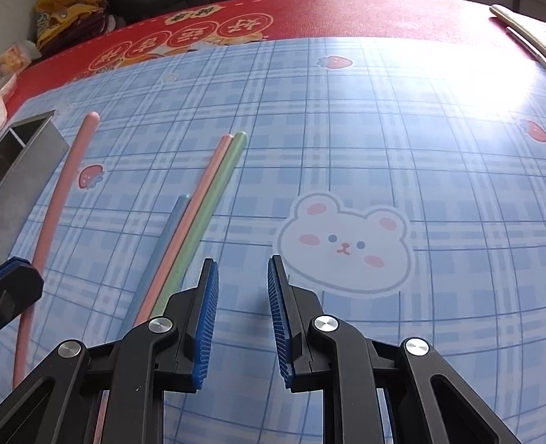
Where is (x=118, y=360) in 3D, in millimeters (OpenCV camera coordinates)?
(-37, 36, 61)

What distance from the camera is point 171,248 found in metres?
0.145

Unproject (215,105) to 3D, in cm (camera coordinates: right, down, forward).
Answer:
(-4.4, -9.1, 21.5)

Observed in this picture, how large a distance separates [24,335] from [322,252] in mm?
152

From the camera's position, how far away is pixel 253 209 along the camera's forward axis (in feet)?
0.516

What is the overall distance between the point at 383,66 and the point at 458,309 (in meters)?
0.198

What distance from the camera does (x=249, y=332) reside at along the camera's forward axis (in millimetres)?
123

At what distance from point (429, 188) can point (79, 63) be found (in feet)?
1.745

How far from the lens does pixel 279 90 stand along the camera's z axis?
8.39 inches

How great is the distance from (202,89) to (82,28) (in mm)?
684

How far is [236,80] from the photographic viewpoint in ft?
0.761

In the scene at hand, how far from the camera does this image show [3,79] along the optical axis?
395mm

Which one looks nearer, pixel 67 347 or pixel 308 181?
pixel 67 347

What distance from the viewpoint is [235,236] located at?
15.0 cm

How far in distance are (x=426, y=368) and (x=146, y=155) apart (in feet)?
0.675

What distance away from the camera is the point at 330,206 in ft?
0.496

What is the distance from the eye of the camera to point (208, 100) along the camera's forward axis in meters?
0.220

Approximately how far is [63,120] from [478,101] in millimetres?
409

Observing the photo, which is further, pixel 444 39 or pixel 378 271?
pixel 444 39

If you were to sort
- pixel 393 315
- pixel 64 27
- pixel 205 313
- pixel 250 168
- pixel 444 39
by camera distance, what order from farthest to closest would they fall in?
pixel 64 27 → pixel 444 39 → pixel 250 168 → pixel 393 315 → pixel 205 313

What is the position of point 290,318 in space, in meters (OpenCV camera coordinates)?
(0.005, 0.028, 0.085)

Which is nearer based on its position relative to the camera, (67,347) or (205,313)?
(67,347)

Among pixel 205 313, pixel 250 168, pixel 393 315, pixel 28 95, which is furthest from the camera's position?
pixel 28 95
